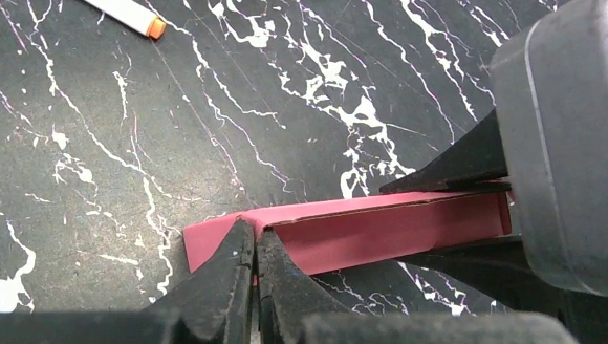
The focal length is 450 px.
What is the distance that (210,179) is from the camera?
0.784 ft

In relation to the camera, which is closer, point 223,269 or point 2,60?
point 223,269

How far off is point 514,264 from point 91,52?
8.63 inches

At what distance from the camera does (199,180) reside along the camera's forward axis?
0.236 m

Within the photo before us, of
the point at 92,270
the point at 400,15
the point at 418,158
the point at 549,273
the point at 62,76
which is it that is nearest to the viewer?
the point at 549,273

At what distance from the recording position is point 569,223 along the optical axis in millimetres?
66

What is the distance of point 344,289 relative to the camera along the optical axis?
0.252 metres

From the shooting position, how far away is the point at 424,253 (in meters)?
0.192

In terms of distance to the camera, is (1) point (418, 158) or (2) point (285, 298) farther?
(1) point (418, 158)

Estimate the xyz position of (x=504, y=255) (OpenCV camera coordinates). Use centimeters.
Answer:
(6.6, 2.8, 15.6)

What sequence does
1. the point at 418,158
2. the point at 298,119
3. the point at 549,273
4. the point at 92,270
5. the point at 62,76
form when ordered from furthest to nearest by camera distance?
the point at 418,158 > the point at 298,119 > the point at 62,76 > the point at 92,270 > the point at 549,273

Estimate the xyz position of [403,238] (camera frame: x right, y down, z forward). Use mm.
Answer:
(38, 26, 180)

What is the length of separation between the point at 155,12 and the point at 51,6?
2.18 inches

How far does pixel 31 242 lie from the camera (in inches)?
7.61

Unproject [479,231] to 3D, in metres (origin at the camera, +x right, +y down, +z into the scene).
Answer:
(0.073, 0.025, 0.196)

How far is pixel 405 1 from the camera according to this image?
1.142 feet

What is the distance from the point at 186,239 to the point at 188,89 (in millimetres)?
89

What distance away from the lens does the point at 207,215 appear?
23.2 cm

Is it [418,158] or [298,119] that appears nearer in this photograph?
[298,119]

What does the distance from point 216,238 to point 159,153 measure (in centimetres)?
7.5

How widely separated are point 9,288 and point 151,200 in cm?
7.3

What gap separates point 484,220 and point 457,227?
0.014m

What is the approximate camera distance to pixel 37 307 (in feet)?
0.612
